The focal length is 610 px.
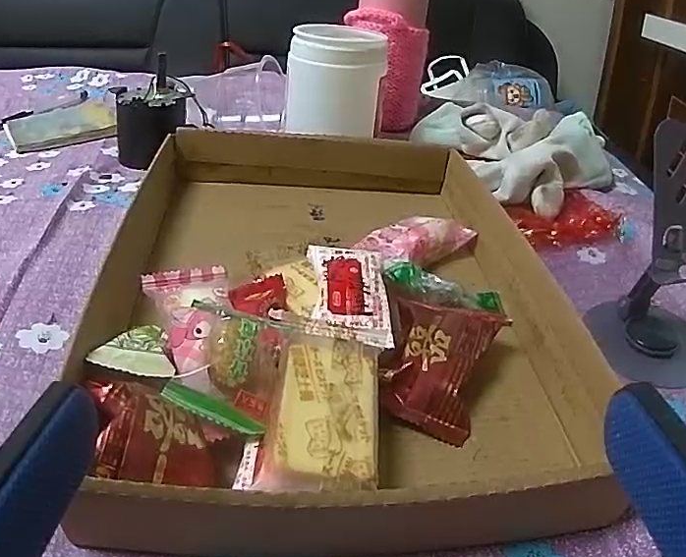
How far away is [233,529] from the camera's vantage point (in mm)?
172

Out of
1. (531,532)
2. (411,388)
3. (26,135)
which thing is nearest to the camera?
(531,532)

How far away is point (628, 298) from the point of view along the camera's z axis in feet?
1.065

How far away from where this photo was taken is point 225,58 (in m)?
1.207

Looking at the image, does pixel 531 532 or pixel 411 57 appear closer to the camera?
pixel 531 532

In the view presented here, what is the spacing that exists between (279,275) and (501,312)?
115mm

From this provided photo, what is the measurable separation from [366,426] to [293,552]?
0.052 metres

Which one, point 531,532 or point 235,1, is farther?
point 235,1

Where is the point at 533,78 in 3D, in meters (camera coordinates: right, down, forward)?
(0.410, -0.424, 1.201)

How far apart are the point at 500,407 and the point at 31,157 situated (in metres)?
0.423

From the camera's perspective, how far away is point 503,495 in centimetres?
17.5

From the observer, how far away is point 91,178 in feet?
1.404

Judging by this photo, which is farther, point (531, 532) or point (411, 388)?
point (411, 388)

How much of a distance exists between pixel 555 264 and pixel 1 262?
1.131 ft

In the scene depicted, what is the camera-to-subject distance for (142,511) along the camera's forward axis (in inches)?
6.48

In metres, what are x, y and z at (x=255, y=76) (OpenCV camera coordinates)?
(-0.107, -0.242, 0.695)

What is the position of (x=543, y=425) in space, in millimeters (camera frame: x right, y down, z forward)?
(87, 66, 251)

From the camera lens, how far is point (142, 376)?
223mm

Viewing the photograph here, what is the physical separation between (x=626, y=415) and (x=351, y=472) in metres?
0.113

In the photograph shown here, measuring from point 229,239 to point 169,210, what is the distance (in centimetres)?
5.4

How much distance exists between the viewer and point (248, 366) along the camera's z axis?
21.8 cm

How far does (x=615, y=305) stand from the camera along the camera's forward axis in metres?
0.344

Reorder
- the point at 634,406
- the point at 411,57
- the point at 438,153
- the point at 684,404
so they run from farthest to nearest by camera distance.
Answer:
the point at 411,57 > the point at 438,153 > the point at 684,404 > the point at 634,406
